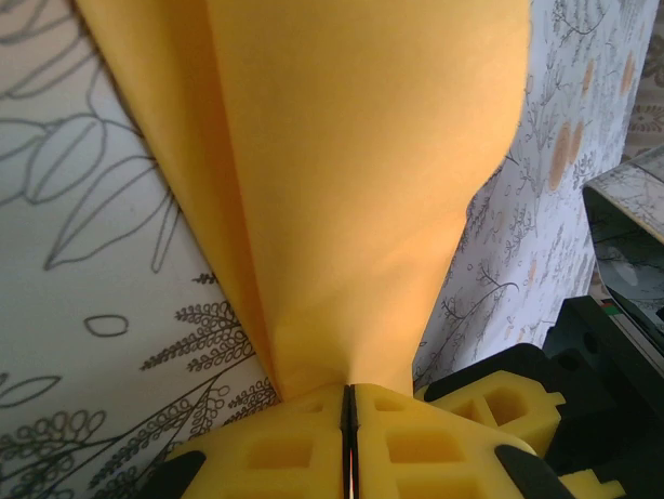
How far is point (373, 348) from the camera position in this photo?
0.09m

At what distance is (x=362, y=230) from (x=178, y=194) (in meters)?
0.03

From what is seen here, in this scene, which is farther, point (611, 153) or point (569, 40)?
point (611, 153)

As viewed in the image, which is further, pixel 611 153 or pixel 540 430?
pixel 611 153

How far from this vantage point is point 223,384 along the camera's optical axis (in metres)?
0.07

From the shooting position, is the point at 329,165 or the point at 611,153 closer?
the point at 329,165

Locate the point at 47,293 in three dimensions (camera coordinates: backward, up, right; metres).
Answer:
(-0.047, -0.005, -0.032)

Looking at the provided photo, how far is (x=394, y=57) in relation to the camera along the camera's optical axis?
6.4 cm

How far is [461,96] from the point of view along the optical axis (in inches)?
2.94

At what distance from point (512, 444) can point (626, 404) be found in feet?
0.24

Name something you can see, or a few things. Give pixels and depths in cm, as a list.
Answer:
- paper [359, 148]: 6.8 cm

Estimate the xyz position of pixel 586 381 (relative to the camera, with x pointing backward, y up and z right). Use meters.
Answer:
(-0.117, -0.037, 0.072)

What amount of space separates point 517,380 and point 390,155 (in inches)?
3.41

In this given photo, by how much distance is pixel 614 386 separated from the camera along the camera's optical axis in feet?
0.38

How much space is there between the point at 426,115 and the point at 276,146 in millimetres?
29

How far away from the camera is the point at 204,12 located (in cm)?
4.9

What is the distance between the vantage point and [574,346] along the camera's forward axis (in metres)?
0.13

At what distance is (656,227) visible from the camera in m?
0.07
